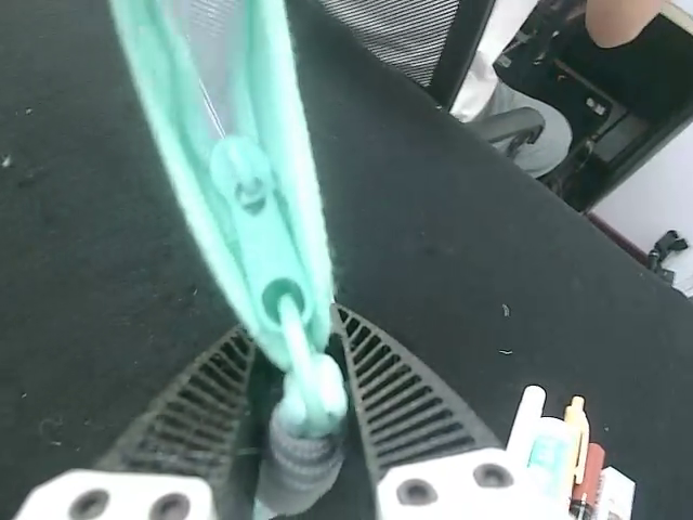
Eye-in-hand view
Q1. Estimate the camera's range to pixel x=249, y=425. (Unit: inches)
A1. 3.8 in

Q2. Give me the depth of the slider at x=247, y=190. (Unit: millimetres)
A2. 103 mm

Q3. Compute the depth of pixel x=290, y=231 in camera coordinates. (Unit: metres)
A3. 0.104 m

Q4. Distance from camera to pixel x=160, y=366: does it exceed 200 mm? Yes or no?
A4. Yes

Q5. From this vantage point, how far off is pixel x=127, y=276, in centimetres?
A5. 26.0 cm

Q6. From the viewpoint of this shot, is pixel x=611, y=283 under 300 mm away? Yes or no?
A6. No

